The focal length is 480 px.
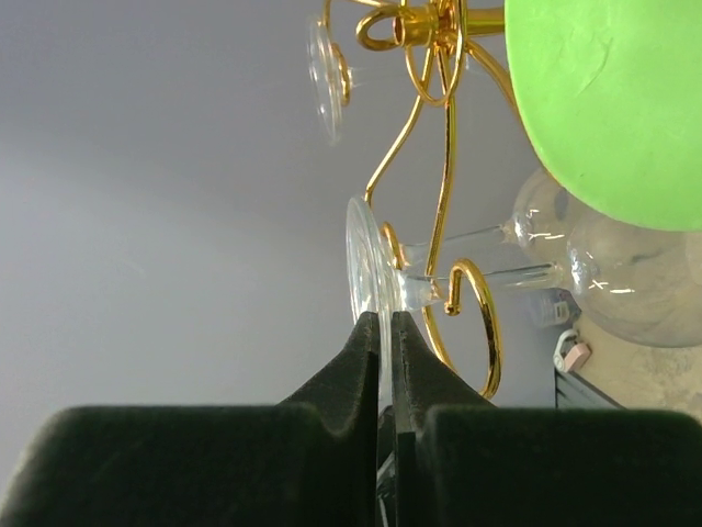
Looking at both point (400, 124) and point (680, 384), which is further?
point (400, 124)

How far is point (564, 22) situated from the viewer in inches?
3.00

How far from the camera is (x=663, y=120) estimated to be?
0.200 ft

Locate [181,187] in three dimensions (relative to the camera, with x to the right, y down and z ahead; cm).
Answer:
(-19.6, -8.9, 57.6)

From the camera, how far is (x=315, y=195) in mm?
602

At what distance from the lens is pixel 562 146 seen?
78mm

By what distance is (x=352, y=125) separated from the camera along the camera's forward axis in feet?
1.93

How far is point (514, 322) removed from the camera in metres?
0.69

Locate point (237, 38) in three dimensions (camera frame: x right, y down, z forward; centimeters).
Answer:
(-12.6, -25.2, 54.9)

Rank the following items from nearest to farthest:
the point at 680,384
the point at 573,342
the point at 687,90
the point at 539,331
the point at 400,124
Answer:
the point at 687,90, the point at 680,384, the point at 400,124, the point at 573,342, the point at 539,331

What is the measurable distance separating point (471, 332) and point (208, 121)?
0.45 metres

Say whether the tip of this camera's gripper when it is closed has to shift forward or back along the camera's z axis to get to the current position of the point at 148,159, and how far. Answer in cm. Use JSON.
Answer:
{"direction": "forward", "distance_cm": 41.5}

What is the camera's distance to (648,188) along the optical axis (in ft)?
0.21

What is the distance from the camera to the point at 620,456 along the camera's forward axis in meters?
0.03

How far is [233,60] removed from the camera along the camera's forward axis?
55.3 cm

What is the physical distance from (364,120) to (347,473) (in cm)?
57.4

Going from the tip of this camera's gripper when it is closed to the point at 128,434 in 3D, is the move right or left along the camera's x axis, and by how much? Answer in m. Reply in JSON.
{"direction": "left", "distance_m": 0.027}

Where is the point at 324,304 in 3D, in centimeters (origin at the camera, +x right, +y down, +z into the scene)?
(-3.4, 5.5, 63.6)

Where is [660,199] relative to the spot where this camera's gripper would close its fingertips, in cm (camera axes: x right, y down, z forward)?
(3.1, -2.6, -8.8)

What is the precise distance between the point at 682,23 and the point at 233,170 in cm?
55.9

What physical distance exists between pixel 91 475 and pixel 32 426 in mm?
719

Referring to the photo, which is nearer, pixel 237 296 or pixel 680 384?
pixel 680 384

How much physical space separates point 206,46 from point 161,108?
85 mm

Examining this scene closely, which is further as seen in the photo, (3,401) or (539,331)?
(539,331)

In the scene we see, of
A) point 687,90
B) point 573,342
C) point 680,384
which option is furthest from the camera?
point 573,342

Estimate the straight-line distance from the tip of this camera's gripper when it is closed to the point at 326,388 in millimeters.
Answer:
65

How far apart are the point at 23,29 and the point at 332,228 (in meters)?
0.38
